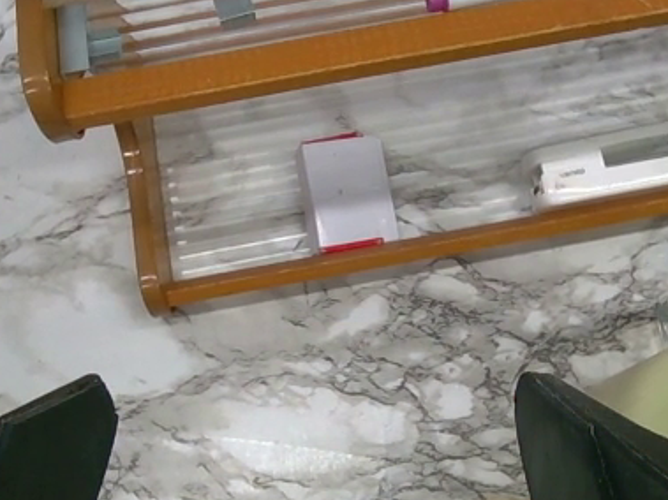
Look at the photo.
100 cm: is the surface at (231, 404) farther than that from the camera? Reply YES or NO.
NO
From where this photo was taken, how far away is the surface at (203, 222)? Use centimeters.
Measured from the camera, the surface at (203, 222) is 43.7 cm away.
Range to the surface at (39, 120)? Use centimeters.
The surface at (39, 120) lies at roughly 27.6 cm from the camera.
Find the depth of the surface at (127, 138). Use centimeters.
The surface at (127, 138) has a depth from the camera of 40.0 cm.
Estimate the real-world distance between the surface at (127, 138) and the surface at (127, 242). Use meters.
A string stretched from the surface at (127, 138) to the surface at (127, 242) would measure 0.070 m.
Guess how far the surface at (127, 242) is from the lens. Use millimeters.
From where the picture was taken, the surface at (127, 242) is about 436 mm away.
